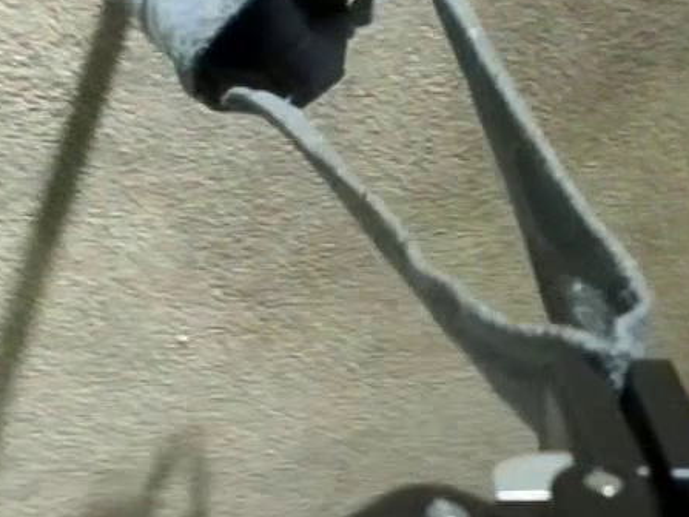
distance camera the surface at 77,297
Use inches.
That's 52.0 inches.
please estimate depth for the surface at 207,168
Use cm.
Around 124.4 centimetres.
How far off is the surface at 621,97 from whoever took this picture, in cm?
The surface at 621,97 sits about 121.0 centimetres away.
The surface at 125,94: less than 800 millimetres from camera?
no
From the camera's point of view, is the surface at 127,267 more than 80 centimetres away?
yes
